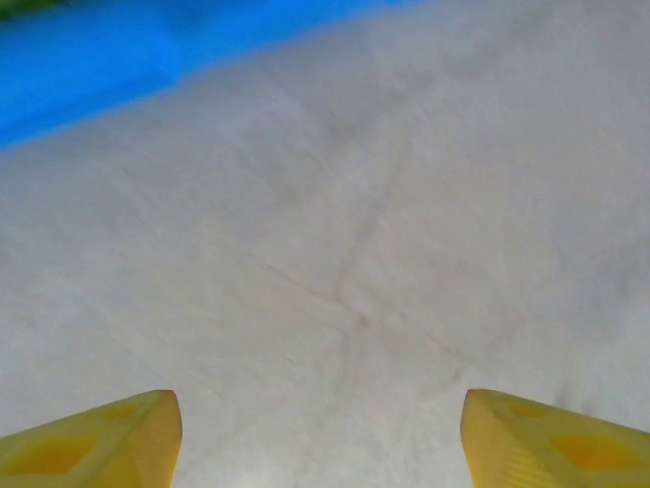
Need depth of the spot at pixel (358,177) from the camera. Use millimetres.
It's roughly 182 mm from the lens.
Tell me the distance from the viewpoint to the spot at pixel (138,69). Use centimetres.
Close to 12.5 cm.
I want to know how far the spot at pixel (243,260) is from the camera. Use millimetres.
Its depth is about 171 mm.
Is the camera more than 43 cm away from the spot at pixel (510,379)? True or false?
false
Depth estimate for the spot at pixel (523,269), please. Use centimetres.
It's 20.5 cm away.
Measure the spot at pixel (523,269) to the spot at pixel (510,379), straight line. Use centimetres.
5.4 cm or so.
